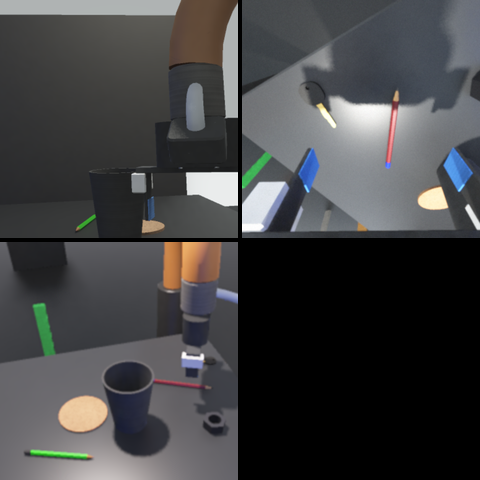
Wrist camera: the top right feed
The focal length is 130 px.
- I want to know how far the coaster at (432, 198) is from the camera. Report lengths in millimeters. A rough figure will do.
= 230
- I want to know how far the key at (315, 98) is from the camera. Report lengths in millimeters. A rough figure will do.
= 138
- I want to know how far the pencil at (392, 127) is from the camera. Report lengths in millimeters. A rough figure will do.
= 147
- I want to know how far the point at (373, 12) is from the camera. Report lengths in millimeters. A rough figure will do.
= 764
- I want to know how far the point at (453, 85) is from the camera. Report lengths in millimeters. A rough figure will do.
= 120
- I want to know how far the point at (394, 119) is from the camera. Report lengths in millimeters. A rough figure will do.
= 140
- Please give distance of the coaster at (432, 198) from the pencil at (392, 127). Report lengths in millimeters. A rough figure will do.
= 194
- If I'm looking through this camera, how far away is the point at (357, 15)? Report lengths in millimeters. A rough figure will do.
= 780
